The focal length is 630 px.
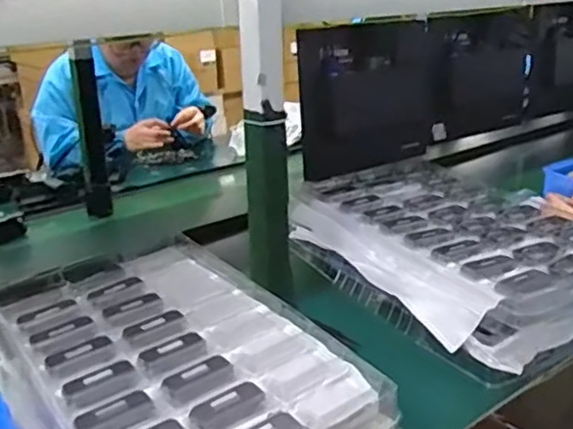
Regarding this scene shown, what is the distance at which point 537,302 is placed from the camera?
2.519 feet

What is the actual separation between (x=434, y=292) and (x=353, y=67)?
0.597 meters

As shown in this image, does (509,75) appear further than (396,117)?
Yes

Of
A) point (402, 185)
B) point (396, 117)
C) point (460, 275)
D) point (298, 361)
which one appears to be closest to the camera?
point (298, 361)

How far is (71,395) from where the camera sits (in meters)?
0.681

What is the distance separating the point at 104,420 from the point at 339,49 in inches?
33.29

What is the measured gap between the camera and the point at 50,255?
4.144ft

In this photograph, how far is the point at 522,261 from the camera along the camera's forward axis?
846 millimetres

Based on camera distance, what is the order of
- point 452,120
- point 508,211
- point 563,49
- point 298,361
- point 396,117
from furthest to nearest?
point 563,49 → point 452,120 → point 396,117 → point 508,211 → point 298,361

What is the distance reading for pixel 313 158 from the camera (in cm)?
130.2

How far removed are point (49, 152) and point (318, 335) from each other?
1.184 metres

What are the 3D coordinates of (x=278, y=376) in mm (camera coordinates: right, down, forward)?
(-8, 176, 697)

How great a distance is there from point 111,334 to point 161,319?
63 mm

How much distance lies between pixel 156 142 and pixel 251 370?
3.276 feet

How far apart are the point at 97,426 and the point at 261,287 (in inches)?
11.78

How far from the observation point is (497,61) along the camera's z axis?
5.232ft

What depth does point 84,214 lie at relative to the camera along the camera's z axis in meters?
1.349

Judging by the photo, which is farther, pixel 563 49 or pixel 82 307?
pixel 563 49

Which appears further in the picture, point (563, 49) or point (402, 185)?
point (563, 49)

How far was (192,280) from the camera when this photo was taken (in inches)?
35.86

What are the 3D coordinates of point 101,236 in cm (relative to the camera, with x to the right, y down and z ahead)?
(-38.6, 4.4, 133.5)

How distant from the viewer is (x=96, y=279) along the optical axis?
912mm

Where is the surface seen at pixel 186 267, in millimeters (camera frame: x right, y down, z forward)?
(-148, 77, 949)
